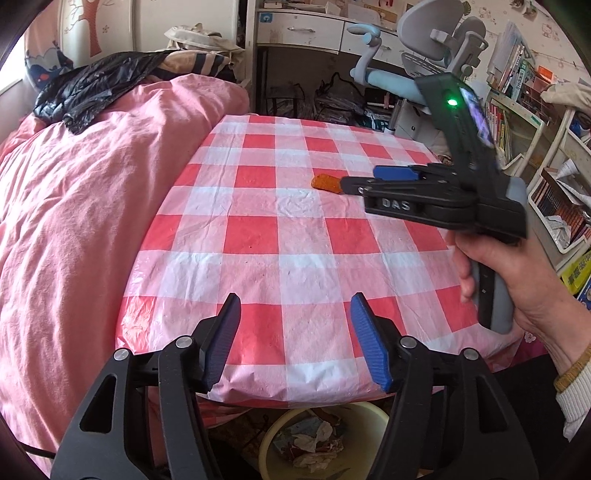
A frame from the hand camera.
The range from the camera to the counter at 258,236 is 23.9 cm.
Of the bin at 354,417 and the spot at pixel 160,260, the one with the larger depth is the bin at 354,417.
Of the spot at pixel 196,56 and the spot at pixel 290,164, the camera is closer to the spot at pixel 290,164.
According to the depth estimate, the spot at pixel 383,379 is 6.8 cm from the camera.
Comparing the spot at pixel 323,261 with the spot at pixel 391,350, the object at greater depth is the spot at pixel 323,261.
